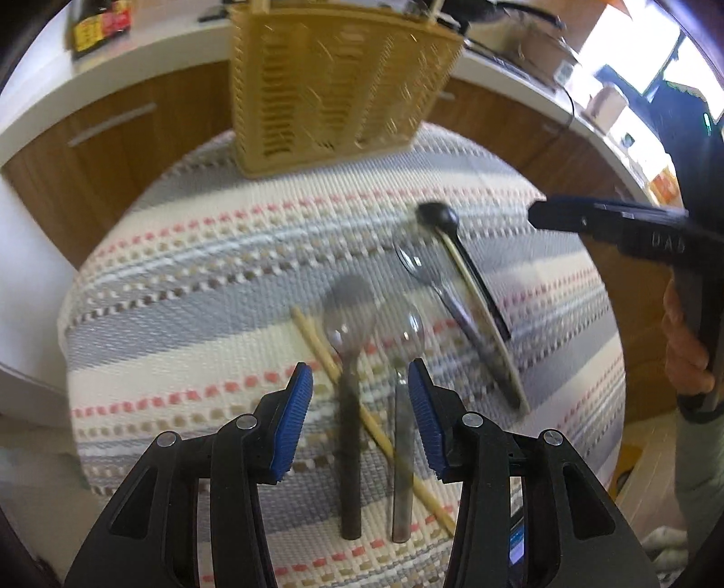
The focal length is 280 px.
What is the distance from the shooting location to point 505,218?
27.0 centimetres

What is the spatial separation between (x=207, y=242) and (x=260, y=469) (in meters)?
0.17

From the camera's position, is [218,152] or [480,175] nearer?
[218,152]

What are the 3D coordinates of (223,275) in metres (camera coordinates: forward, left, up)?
(0.172, 0.094, 0.017)

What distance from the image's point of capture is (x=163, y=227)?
0.17m

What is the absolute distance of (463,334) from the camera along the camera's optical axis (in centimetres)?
19.7

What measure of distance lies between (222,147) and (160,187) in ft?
0.24

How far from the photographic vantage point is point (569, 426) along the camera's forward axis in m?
0.19

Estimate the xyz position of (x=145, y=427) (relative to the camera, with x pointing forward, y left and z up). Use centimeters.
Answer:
(12.0, 13.4, -7.9)

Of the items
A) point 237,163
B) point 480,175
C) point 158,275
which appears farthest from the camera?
point 480,175

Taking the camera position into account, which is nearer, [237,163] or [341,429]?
[341,429]

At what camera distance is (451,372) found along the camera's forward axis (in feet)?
0.60

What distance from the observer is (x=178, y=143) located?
28.8 cm

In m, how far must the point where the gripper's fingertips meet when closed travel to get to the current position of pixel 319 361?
0.04

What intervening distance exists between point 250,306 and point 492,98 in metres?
0.60

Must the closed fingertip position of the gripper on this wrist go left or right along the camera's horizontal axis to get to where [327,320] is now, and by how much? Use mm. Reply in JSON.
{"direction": "left", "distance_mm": 21}

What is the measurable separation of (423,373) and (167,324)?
0.16m

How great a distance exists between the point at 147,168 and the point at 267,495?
0.44 meters

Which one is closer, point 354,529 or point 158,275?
point 354,529

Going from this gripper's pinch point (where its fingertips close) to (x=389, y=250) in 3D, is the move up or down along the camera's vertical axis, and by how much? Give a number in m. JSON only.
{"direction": "up", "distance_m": 0.073}

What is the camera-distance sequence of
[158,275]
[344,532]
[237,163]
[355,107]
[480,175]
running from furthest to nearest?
1. [480,175]
2. [237,163]
3. [355,107]
4. [158,275]
5. [344,532]

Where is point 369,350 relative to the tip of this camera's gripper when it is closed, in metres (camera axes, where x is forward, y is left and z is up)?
(0.046, -0.005, 0.003)

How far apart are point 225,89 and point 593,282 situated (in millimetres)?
559

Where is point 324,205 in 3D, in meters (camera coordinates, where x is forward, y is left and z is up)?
(0.214, 0.030, 0.076)

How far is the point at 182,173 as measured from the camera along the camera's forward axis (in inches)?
7.71

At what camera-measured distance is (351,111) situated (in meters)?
0.19

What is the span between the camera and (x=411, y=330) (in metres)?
0.19
